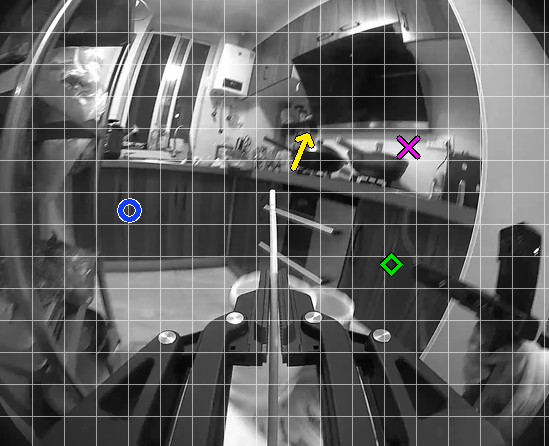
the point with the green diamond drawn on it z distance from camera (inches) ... 24.3
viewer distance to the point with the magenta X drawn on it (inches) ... 40.5
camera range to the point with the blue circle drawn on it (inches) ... 47.3
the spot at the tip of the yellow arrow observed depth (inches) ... 65.2
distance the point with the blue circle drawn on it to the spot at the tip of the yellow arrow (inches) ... 57.3
